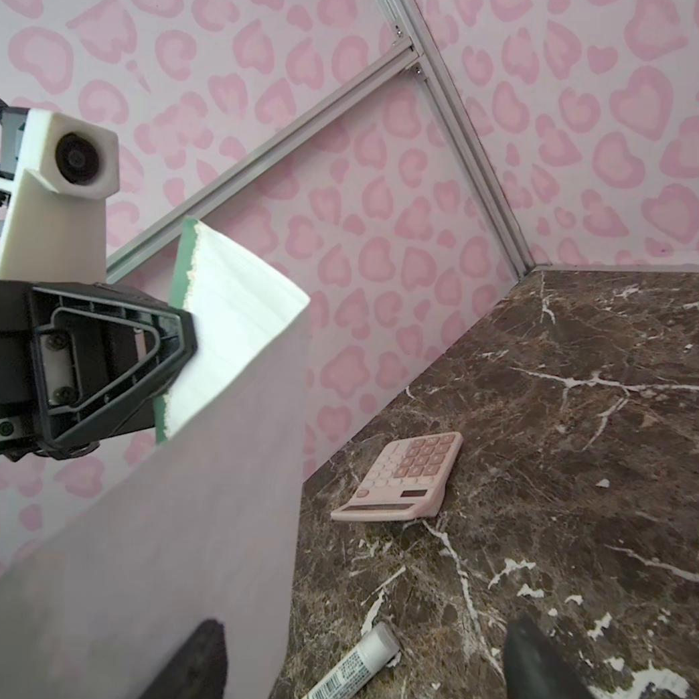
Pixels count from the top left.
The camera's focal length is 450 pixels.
Pointing the fingers straight at the white glue stick calls for a shift of 15 millimeters right and 289 millimeters down.
Along the tool axis, the white glue stick sits beyond the tool tip by 168 millimeters.
Along where the gripper points, the separation between its tips and the pink calculator is 323 millimeters.
The TCP must translate sideways to align with the pink calculator, by 50 millimeters right.
